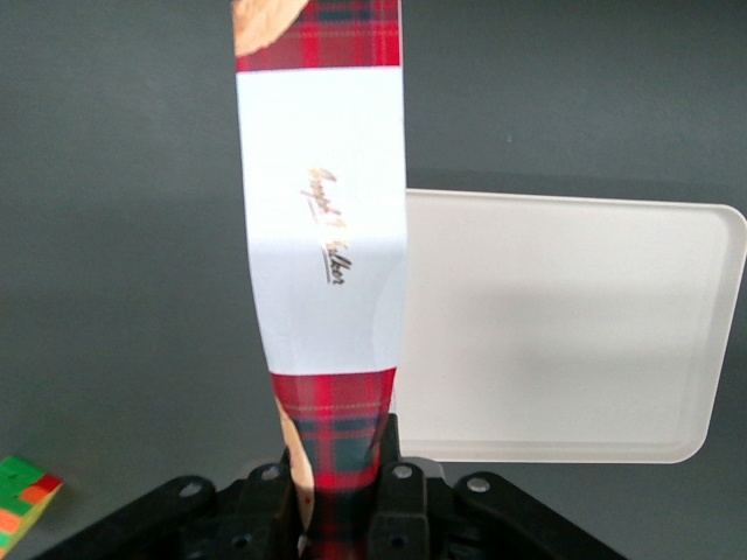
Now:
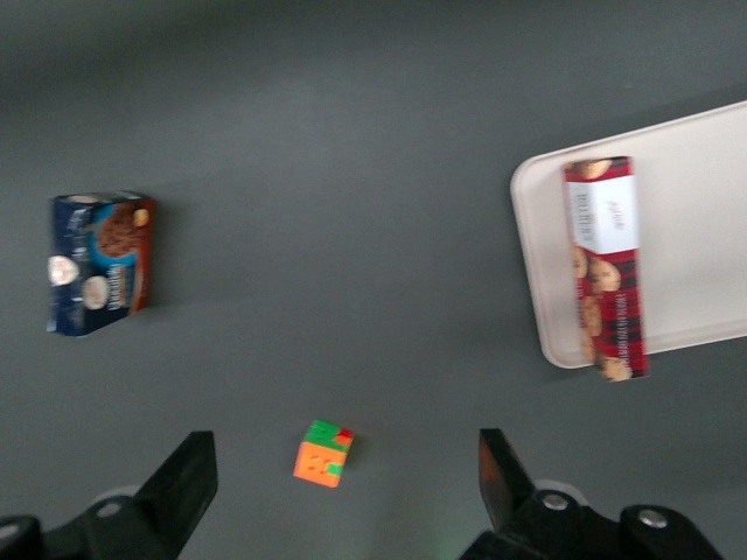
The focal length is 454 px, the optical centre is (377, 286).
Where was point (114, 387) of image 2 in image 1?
out of view
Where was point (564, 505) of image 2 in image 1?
on the gripper
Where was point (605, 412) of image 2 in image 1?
hidden
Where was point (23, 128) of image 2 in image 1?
out of view
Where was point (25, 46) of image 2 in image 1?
out of view
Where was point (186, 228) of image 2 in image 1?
out of view
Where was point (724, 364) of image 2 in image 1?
[549, 488]
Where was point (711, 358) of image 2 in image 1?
[538, 479]
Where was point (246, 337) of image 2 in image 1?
out of view
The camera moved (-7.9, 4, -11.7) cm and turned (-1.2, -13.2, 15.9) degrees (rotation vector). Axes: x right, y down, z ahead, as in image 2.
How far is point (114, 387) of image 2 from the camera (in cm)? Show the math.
Same point in image 1: out of view, so can't triangulate
Estimated depth ≈ 65.9 cm
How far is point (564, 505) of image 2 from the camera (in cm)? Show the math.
Same point in image 1: it moves with the camera, so can't triangulate
Estimated depth ≈ 10.0 cm
